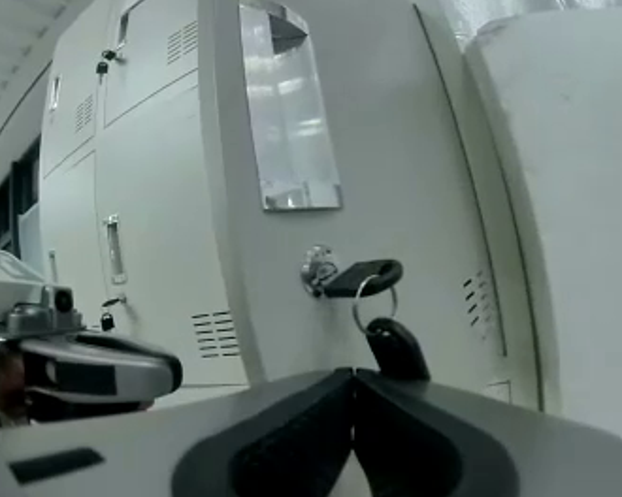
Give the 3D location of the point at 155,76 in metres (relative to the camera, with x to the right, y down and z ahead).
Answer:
(-0.269, -0.282, 0.409)

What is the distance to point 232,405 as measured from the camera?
0.08m

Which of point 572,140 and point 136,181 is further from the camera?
point 136,181

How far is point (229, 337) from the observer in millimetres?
367

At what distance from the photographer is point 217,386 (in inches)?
15.01

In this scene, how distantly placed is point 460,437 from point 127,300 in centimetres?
50.6

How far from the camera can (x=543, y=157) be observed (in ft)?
0.63

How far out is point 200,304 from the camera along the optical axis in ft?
1.24

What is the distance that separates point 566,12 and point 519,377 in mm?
382

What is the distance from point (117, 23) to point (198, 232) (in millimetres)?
549

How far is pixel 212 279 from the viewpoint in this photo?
36.8 centimetres

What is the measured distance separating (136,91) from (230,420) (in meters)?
0.56

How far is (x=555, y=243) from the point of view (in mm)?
195

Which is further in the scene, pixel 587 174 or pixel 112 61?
pixel 112 61

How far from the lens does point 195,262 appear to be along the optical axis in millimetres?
376

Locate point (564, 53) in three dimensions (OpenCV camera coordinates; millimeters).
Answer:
(231, -181, 167)

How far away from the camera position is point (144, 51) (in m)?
0.42

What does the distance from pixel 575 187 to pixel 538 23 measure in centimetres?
16.7

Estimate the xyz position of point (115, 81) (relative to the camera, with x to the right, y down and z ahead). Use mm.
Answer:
(-386, -311, 453)

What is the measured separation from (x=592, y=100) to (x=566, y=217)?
0.373 ft

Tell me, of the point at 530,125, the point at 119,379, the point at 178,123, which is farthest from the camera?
the point at 178,123

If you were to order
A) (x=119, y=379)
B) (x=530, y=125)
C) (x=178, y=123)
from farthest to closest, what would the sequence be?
1. (x=178, y=123)
2. (x=530, y=125)
3. (x=119, y=379)

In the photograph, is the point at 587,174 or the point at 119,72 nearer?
the point at 587,174
